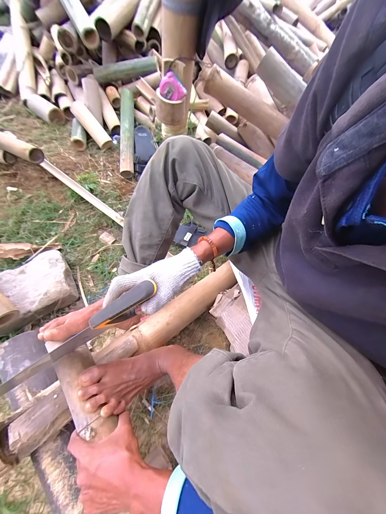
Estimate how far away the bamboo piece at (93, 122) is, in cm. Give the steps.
Edges: (73, 102), (109, 147)
Physical size ≈ 26.5 cm
Apparent size = √((109 - 73)² + (147 - 102)²) = 58 px
Focal length ≈ 200 px
Distance = focal length × physical size / apparent size = 200 × 26.5 / 58 = 91.4 cm
